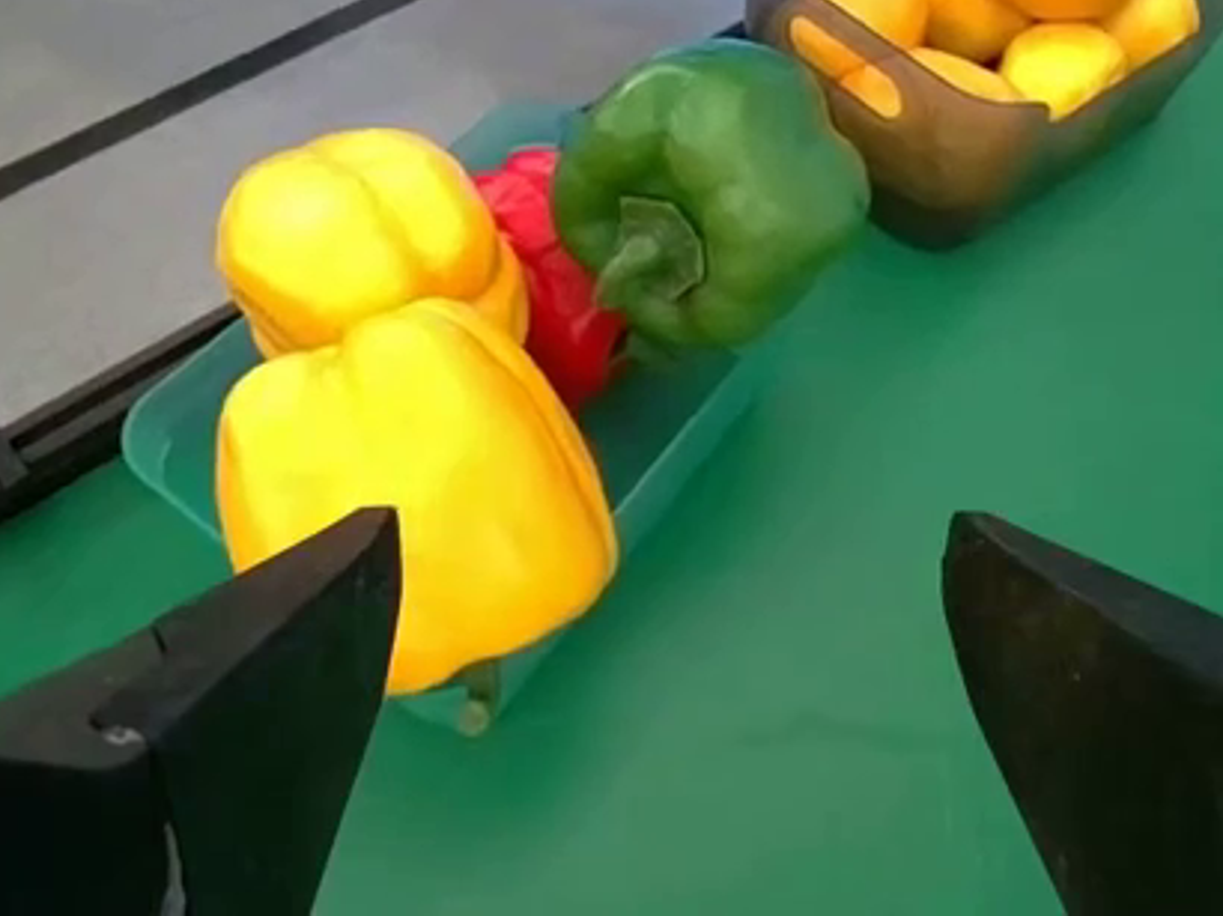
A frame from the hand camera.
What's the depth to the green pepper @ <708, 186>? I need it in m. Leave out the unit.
0.232

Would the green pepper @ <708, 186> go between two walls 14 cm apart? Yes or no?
Yes.

